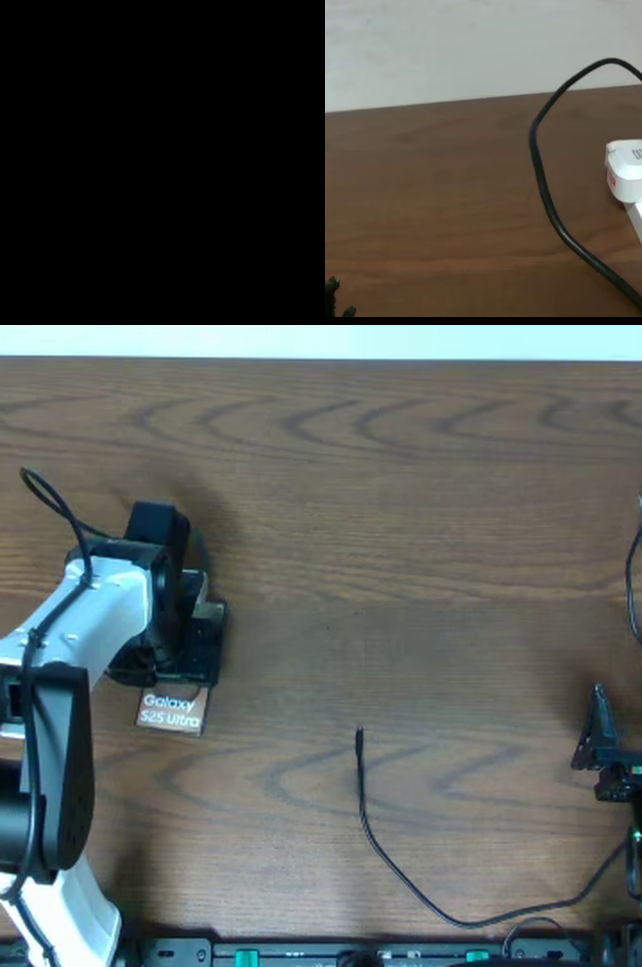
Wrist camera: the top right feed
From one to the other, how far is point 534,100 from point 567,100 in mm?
49

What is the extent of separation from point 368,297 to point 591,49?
0.44 metres

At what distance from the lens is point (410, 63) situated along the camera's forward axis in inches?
23.31

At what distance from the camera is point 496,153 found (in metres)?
0.47

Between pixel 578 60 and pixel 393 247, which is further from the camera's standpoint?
pixel 578 60

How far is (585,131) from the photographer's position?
0.49m

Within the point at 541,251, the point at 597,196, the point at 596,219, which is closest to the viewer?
the point at 541,251

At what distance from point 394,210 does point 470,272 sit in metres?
0.12

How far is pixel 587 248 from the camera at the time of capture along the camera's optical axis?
1.062 ft

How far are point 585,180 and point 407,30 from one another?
32.9 cm

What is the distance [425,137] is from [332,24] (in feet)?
0.68

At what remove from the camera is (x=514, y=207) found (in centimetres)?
38.3

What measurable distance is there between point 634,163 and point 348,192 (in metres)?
0.29

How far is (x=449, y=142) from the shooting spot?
1.675 ft

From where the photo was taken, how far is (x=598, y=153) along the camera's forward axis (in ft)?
1.46

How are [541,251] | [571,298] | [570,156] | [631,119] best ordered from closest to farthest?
[571,298], [541,251], [570,156], [631,119]

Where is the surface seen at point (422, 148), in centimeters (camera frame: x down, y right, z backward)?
(-1.3, -7.2, -50.6)

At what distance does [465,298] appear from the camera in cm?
30.1

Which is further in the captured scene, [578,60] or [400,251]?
[578,60]

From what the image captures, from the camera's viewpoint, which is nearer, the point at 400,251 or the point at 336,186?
the point at 400,251

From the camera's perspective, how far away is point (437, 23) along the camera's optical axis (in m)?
0.56

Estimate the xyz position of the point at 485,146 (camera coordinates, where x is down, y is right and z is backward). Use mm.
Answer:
(-14, 4, -490)

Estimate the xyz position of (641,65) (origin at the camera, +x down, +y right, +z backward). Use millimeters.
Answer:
(-138, 235, -581)
